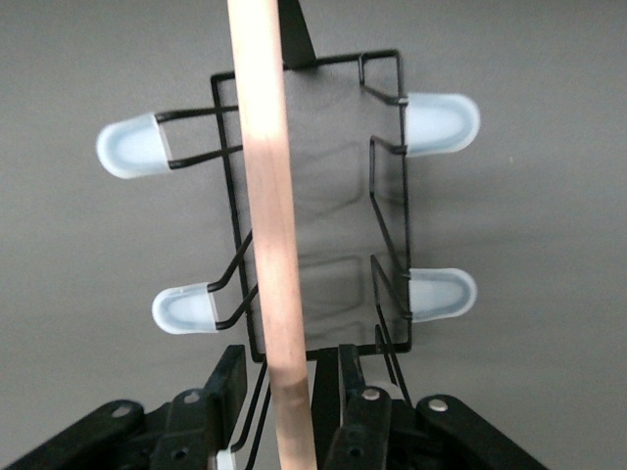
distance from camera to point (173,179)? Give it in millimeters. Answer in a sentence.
I'd say 291 millimeters.
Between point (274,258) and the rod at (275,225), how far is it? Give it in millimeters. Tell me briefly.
Straight line: 10 millimeters.
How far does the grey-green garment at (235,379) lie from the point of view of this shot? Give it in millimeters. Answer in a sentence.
I'd need a view that shows the grey-green garment, and this one doesn't.
